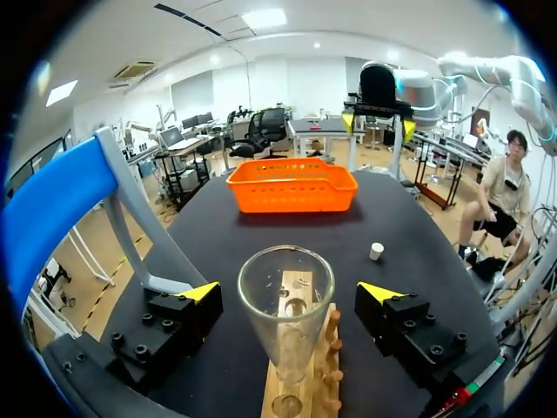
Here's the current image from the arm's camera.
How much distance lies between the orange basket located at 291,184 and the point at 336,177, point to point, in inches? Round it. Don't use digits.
Seven inches
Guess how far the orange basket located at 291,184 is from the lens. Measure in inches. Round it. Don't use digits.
Fifteen inches
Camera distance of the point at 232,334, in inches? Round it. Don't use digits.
Eight inches
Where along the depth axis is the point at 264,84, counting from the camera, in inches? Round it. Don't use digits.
One hundred fifty-six inches
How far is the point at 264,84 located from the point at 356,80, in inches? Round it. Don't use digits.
One hundred inches
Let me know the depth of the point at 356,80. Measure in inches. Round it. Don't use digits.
One hundred fifty inches
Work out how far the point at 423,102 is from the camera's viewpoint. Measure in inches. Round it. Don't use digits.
Twelve inches
